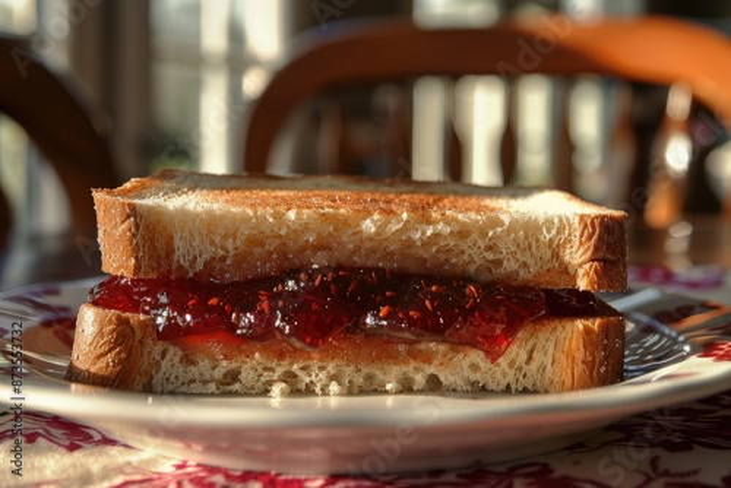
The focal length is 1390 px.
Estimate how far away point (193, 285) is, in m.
0.307
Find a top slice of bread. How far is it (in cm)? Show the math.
Position in the image: (357, 231)
Edges: (98, 218), (625, 240)
Apparent span = √((625 - 98)² + (240 - 218)²) = 527 px
Actual span ≈ 11.6 cm
Distance from the camera = focal length × actual span / apparent span = 1390 × 11.6 / 527 = 30.6 cm
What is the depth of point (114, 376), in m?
0.289
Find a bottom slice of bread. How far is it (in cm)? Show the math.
Position in the image: (344, 361)
Edges: (72, 361), (620, 361)
Apparent span = 620 - 72 = 548 px
Actual span ≈ 11.7 cm
Distance from the camera = focal length × actual span / apparent span = 1390 × 11.7 / 548 = 29.7 cm
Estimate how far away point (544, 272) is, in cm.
30.8
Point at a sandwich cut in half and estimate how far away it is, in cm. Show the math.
Position in the image: (348, 288)
Edges: (94, 288), (620, 288)
Apparent span = 620 - 94 = 526 px
Actual span ≈ 11.5 cm
Distance from the camera = focal length × actual span / apparent span = 1390 × 11.5 / 526 = 30.4 cm
